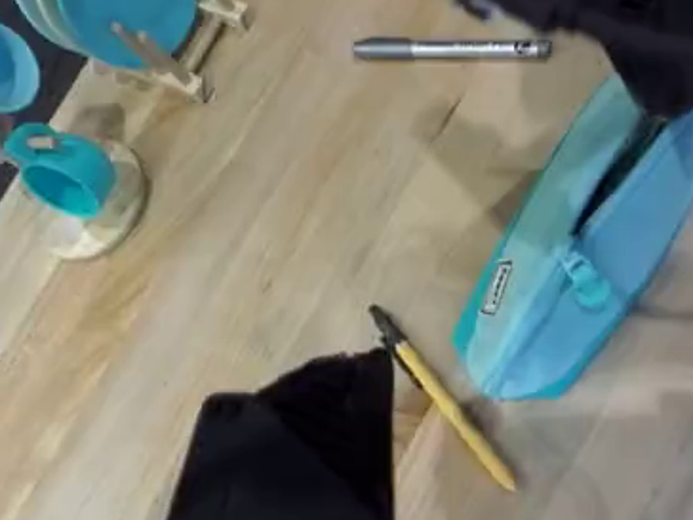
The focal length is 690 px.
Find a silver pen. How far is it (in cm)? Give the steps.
Position in the image: (452, 48)
Edges: (353, 49), (551, 49)
Span in the image = 551 - 353 = 198 px
True span ~ 14.2 cm
Distance from the camera = focal length * true span / span in the image = 690 * 14.2 / 198 = 49.5 cm
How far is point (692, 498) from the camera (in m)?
0.390
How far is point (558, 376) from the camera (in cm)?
39.3
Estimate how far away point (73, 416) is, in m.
0.513
